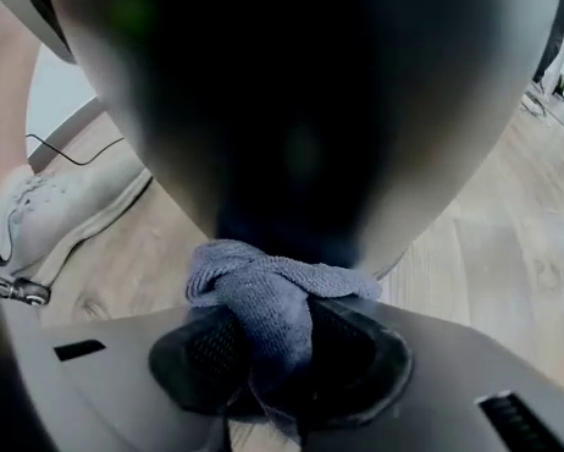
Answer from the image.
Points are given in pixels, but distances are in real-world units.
What's the distance between the point at column 255, row 282 and the point at column 154, row 210?
20.4 cm.
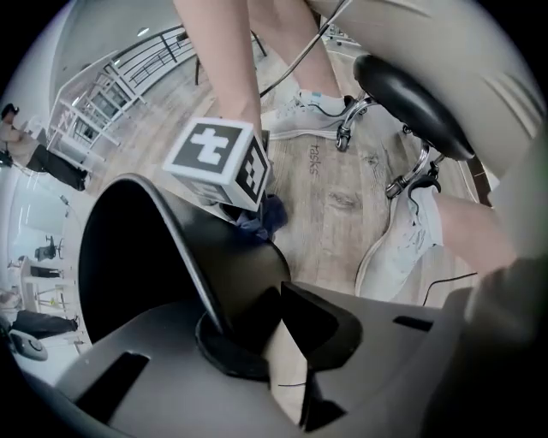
What's the distance between the point at column 324, row 187 and the point at column 247, row 203?
23.4 cm.
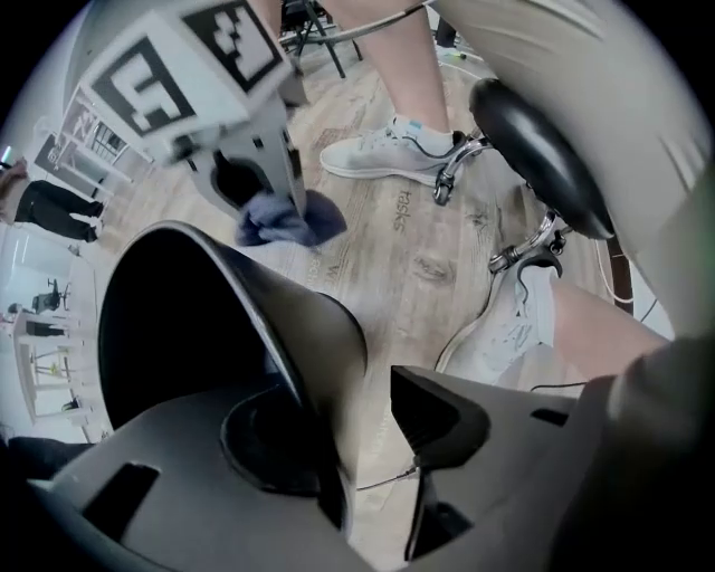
What's the distance between the point at column 455, row 190 and the point at column 339, row 197?
26.4 cm.
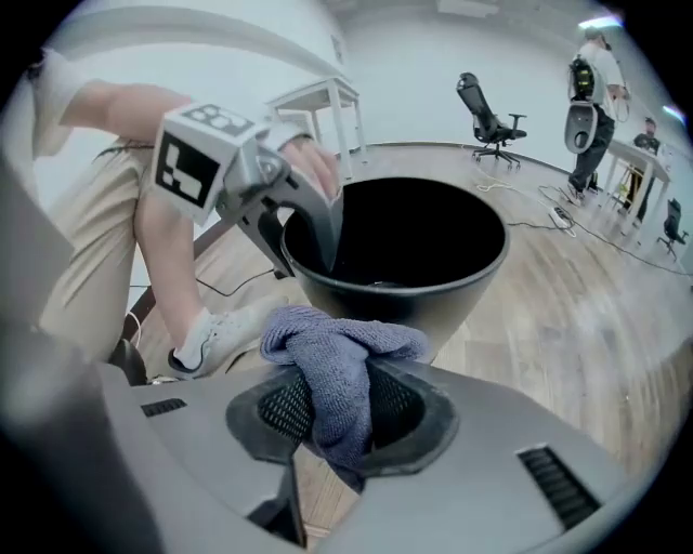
What's the distance between the point at column 304, row 399 and the point at column 250, row 198?
16.4 cm.
